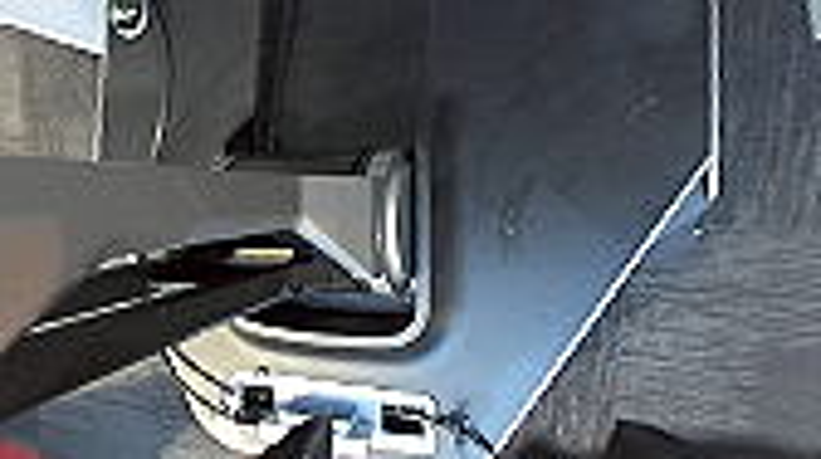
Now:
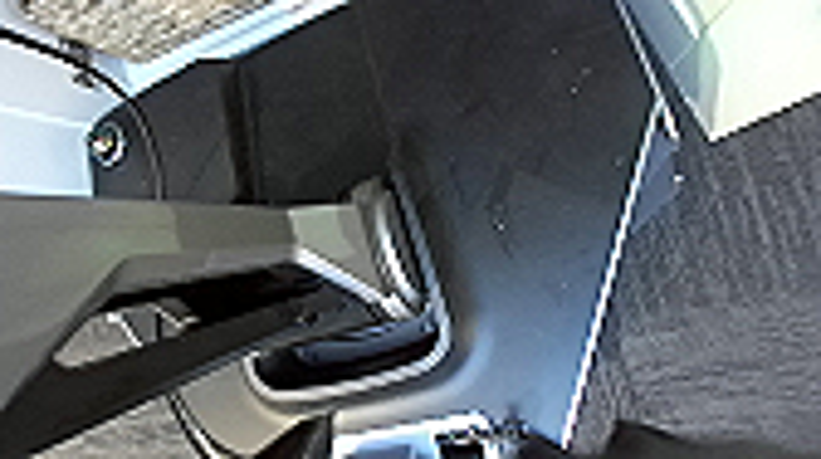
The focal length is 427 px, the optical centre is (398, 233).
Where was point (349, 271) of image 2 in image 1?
[345, 247]
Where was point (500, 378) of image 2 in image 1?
[461, 373]
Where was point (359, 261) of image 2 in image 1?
[358, 240]
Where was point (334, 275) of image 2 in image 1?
[330, 251]
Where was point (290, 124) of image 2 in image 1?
[326, 52]
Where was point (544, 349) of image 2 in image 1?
[510, 360]
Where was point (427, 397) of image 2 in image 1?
[388, 369]
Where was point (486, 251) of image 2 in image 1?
[486, 252]
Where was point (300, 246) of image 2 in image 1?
[304, 216]
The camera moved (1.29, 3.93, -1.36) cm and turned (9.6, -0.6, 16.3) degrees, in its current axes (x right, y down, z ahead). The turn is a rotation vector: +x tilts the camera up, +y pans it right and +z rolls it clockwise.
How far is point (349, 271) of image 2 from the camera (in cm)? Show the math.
In image 1: (345, 247)
Lens distortion: small
Without the rotation = (345, 247) rotated by (-9.6, 0.6, -16.3) degrees = (365, 333)
Parallax in y = 333 - 271 = 62 px
Pixels from centre = 333 - 233 = 100 px
Depth = (focal length * move down - pixels from centre * move ahead) / parallax = (427 * 3.93 - 100 * (-1.36)) / 62 = (1678.11 - (-136)) / 62 = 1814.11 / 62 = 29.3 cm
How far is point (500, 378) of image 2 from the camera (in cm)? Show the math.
In image 1: (461, 373)
Lens distortion: small
Without the rotation = (461, 373) rotated by (-9.6, 0.6, -16.3) degrees = (520, 431)
Parallax in y = 431 - 378 = 53 px
Pixels from centre = 431 - 233 = 198 px
Depth = (focal length * move down - pixels from centre * move ahead) / parallax = (427 * 3.93 - 198 * (-1.36)) / 53 = (1678.11 - (-269.28)) / 53 = 1947.39 / 53 = 36.7 cm
